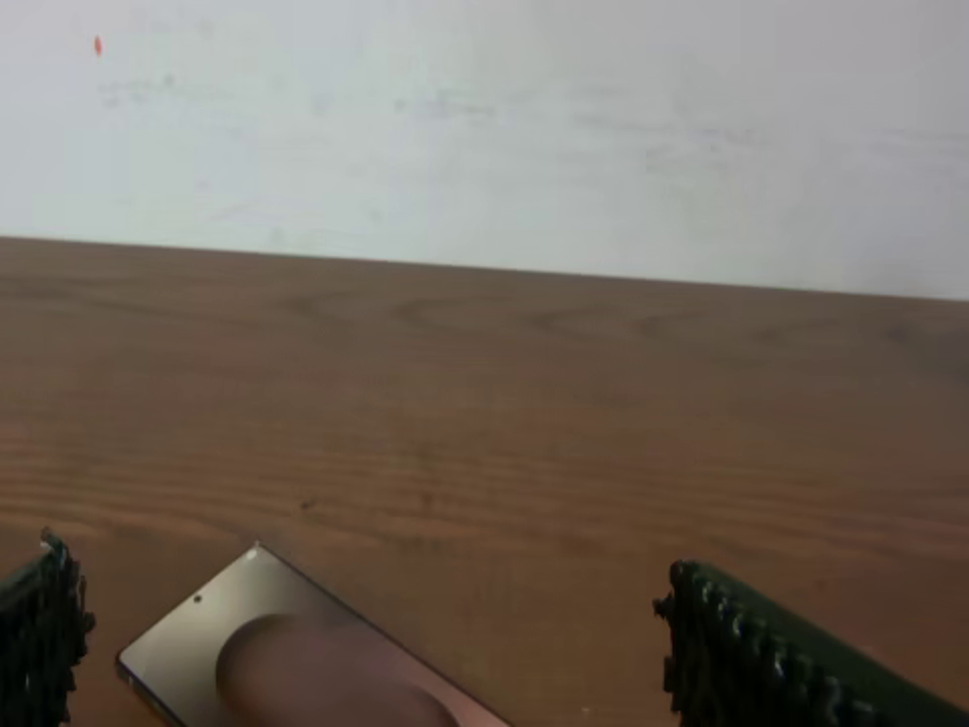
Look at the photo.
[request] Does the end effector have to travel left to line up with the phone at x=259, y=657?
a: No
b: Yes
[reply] b
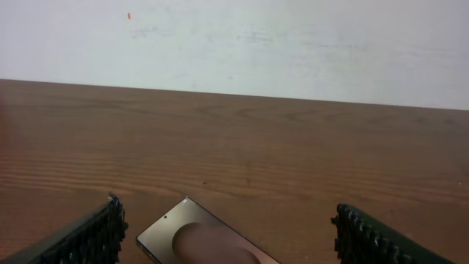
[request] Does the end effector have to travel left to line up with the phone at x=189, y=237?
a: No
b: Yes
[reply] b
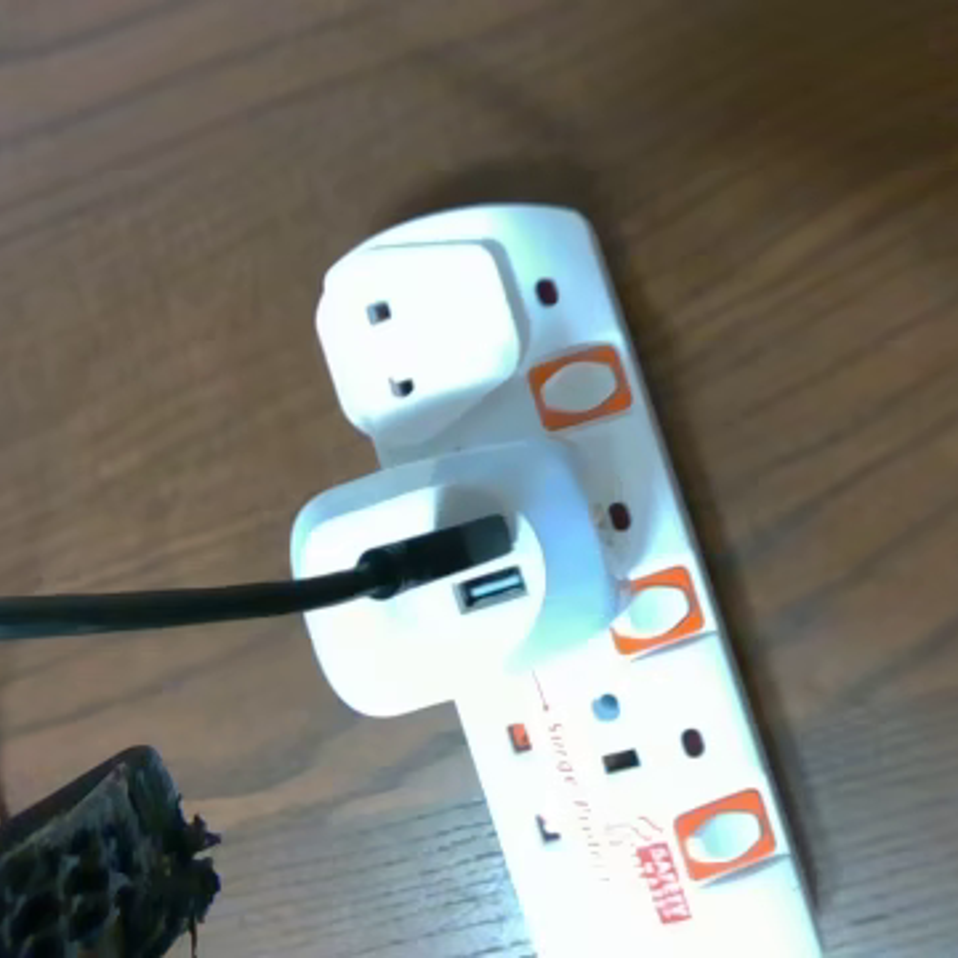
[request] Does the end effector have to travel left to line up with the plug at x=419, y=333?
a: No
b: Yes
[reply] b
